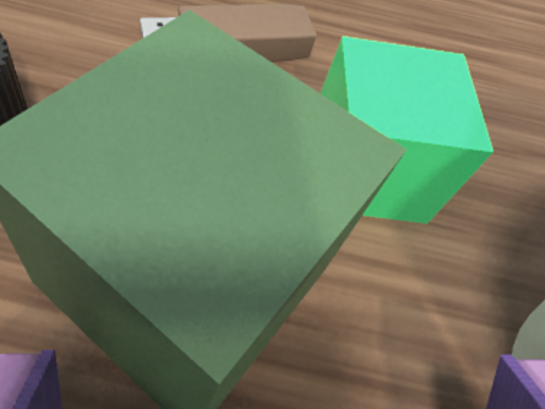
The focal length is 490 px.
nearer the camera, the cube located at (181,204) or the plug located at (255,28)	cube
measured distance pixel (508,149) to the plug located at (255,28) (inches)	3.3
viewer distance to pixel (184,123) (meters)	0.073
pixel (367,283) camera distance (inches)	4.7
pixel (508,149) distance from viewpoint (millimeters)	152
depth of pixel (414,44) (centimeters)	17.2
